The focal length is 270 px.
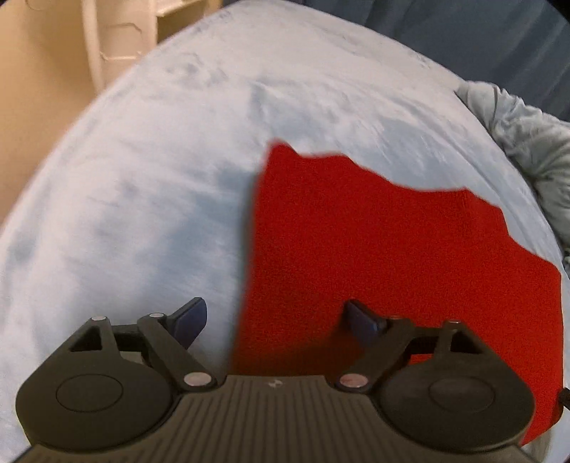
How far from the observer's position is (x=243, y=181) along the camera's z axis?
0.23m

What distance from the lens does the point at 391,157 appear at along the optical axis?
1.044 feet

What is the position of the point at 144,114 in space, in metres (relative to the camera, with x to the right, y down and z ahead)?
(-0.153, -0.142, 0.253)

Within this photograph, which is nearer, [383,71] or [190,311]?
[190,311]

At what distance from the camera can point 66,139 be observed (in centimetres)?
22.0

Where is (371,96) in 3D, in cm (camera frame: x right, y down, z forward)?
(16.8, -25.5, 40.9)

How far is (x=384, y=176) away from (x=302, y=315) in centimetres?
21.2

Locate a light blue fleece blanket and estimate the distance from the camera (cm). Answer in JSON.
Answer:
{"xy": [143, 178], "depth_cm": 21.1}

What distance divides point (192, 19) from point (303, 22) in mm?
481

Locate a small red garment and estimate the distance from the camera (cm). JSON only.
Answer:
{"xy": [385, 256], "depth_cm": 19.7}

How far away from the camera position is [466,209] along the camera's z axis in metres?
0.24

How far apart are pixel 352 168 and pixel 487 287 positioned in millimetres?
187

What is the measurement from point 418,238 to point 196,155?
22.2 cm

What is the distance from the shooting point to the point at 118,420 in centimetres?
3.9

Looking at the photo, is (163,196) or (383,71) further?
(383,71)

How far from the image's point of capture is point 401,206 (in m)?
0.23

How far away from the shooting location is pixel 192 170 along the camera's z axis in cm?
22.8

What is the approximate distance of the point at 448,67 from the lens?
2.649 ft

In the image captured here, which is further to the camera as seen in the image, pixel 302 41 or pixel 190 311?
pixel 302 41
